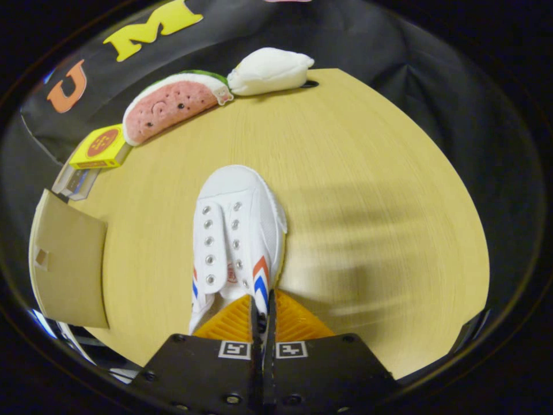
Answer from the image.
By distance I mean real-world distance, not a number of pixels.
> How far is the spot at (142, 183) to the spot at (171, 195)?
4.4 in
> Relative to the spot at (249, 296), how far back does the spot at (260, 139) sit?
5.7 in
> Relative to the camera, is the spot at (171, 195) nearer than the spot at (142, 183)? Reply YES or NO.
YES
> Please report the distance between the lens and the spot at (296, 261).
6.5 in
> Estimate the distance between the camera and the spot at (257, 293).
4.7 in
